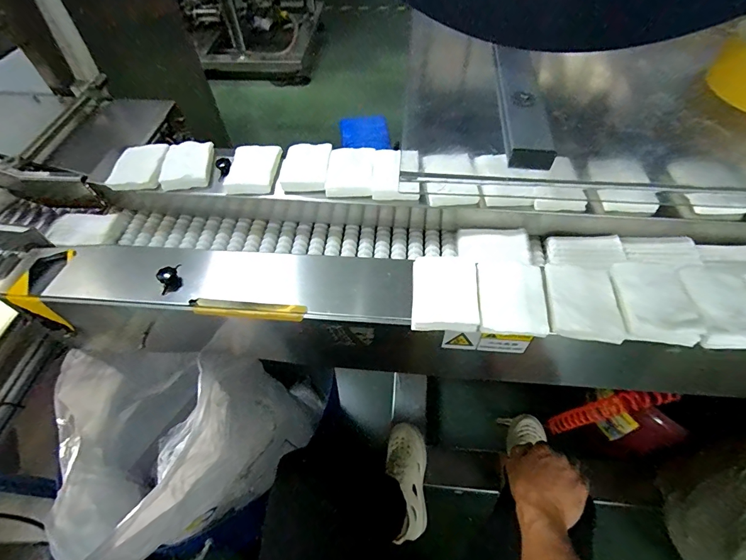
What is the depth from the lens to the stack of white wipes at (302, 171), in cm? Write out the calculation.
Opposite edges: (280, 168), (327, 168)
Real size parallel to the image plane ~ 7.6 cm
Size in pixels = 327 - 280 = 47 px
Focal length ~ 370 px
Depth = focal length * real size / size in pixels = 370 * 7.6 / 47 = 59.8 cm
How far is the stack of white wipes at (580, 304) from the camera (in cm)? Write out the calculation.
Opposite edges: (545, 264), (625, 338)
Real size parallel to the image plane ~ 12.8 cm
Size in pixels = sqrt((625 - 545)**2 + (338 - 264)**2) = 109 px
Depth = focal length * real size / size in pixels = 370 * 12.8 / 109 = 43.4 cm
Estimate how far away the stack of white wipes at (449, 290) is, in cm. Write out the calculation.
Opposite edges: (446, 257), (446, 331)
Real size parallel to the image plane ~ 8.9 cm
Size in pixels = 331 - 257 = 74 px
Depth = focal length * real size / size in pixels = 370 * 8.9 / 74 = 44.5 cm
